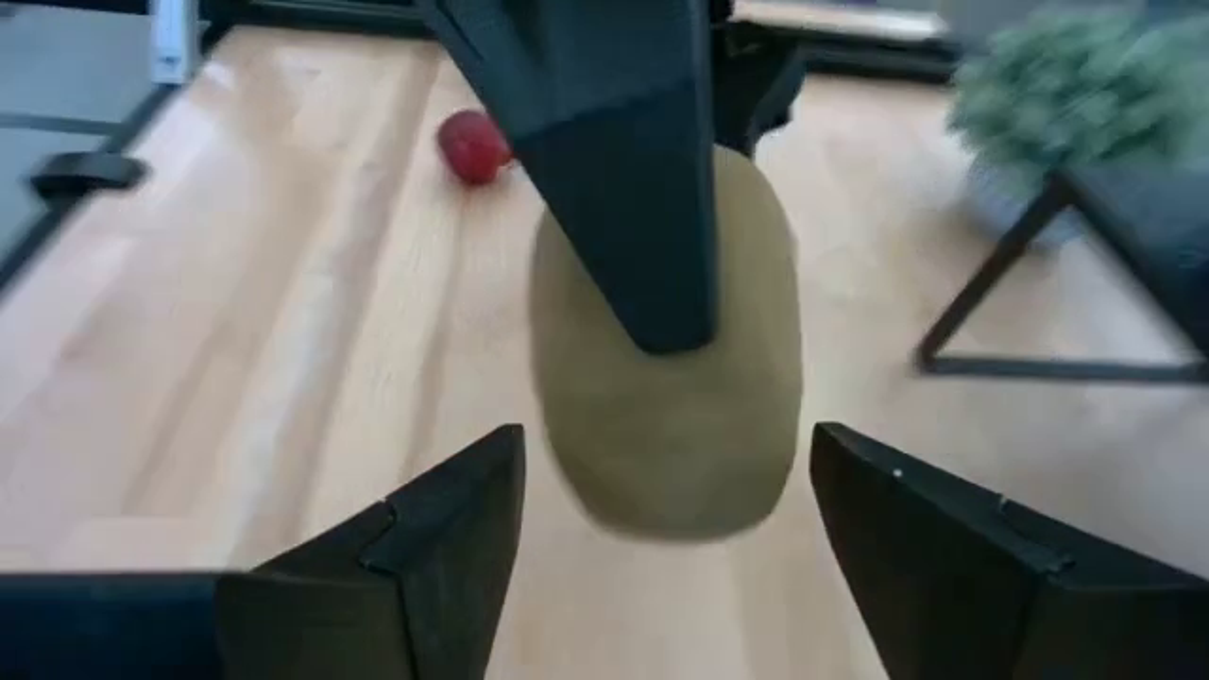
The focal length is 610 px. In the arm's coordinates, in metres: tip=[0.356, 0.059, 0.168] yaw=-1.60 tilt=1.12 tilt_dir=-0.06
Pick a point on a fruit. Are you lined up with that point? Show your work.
Fruit: at (660, 359)
Where the gripper would land if lowered straight down: (667, 450)
Gap right in the picture ≈ -0.004 m
Gap up in the picture ≈ 0.002 m
Picture right, in the arm's axes = (cos(yaw), sin(yaw)) = (cos(-1.60), sin(-1.60)) = (-0.029, -1.000)
Picture up, in the arm's axes = (-sin(yaw), cos(yaw)) = (1.000, -0.029)
Move = gap right × picture right + gap up × picture up = -0.004 × (-0.029, -1.000) + 0.002 × (1.000, -0.029) = (0.002, 0.004) m
New position = tip + move = (0.356, 0.059) + (0.002, 0.004) = (0.358, 0.063) m
Length of the move = √(0.002² + 0.004²) = 0.004 m
Lined up (within 0.02 m)? 0.004 < 0.02, so yes
